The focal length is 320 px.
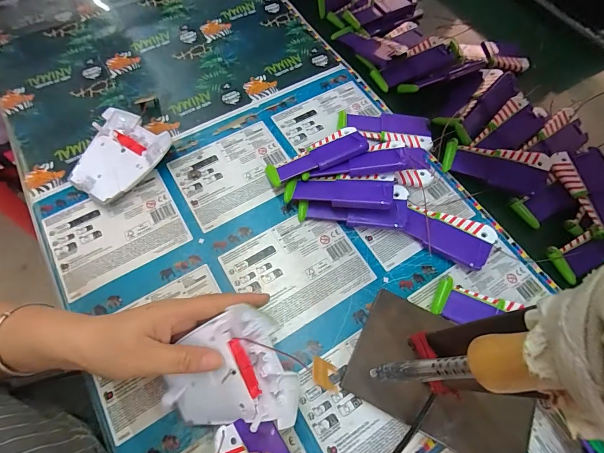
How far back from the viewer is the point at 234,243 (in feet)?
1.168

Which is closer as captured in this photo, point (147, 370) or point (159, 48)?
point (147, 370)

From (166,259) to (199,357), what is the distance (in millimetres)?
133

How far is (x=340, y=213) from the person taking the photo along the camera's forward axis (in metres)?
0.360

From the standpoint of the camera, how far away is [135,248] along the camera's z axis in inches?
13.76

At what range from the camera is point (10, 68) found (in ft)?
1.481

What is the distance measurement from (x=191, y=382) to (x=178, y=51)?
1.465 feet

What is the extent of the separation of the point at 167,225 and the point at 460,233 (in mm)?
323

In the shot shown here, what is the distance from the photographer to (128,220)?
362 mm

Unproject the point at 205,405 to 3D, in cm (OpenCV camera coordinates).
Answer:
(-8.2, 15.3, 27.4)

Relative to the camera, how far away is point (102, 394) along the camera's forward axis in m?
0.292

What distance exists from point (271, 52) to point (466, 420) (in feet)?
1.661

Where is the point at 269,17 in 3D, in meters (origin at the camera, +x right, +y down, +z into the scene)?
(-0.051, -0.332, 0.513)

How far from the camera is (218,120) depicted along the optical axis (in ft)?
1.388

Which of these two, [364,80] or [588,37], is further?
[588,37]

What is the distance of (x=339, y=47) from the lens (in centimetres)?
49.0

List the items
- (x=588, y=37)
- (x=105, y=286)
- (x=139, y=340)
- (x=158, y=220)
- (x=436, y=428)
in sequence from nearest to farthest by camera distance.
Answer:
(x=139, y=340) < (x=436, y=428) < (x=105, y=286) < (x=158, y=220) < (x=588, y=37)

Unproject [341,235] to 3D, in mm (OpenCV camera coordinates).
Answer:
(45, 10, 363)

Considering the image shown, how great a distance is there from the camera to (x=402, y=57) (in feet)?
1.509

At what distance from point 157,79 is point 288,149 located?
8.59 inches

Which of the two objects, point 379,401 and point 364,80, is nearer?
point 379,401

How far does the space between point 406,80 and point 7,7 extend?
615mm

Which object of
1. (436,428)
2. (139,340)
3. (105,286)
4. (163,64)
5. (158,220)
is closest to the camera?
(139,340)
